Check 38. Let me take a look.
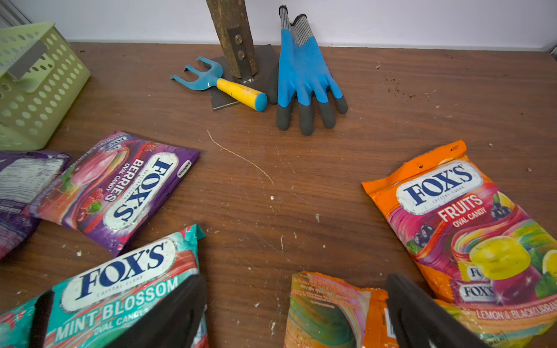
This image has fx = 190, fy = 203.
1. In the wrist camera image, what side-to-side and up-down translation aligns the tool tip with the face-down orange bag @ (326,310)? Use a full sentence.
In the wrist camera view, aligning the jaws with the face-down orange bag @ (326,310) takes a move of 3.1cm right and 7.7cm down.
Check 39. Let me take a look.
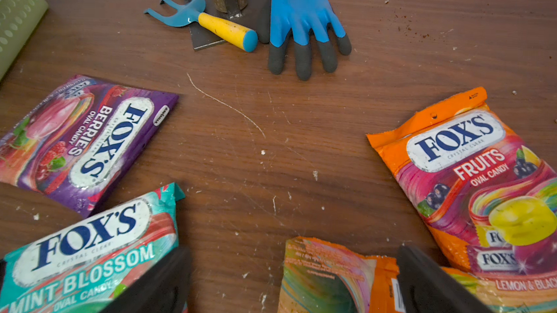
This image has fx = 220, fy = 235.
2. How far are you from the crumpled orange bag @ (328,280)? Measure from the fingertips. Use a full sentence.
The distance from the fingertips to the crumpled orange bag @ (328,280) is 8.6cm.
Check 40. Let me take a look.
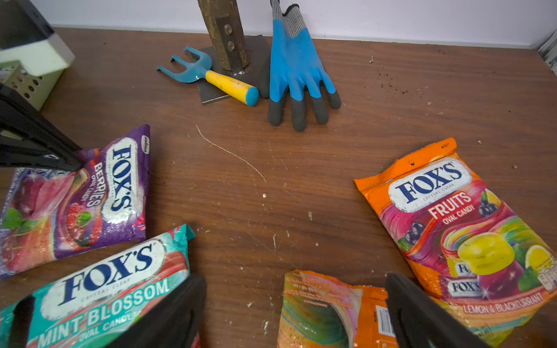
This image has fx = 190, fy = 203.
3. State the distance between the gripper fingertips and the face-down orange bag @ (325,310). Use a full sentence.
Measured at the fingertips, my distance to the face-down orange bag @ (325,310) is 9.1cm.
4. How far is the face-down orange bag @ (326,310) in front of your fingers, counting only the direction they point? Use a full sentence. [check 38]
Only counting the approach direction, the face-down orange bag @ (326,310) is forward of the fingertip plane by 3.5cm.
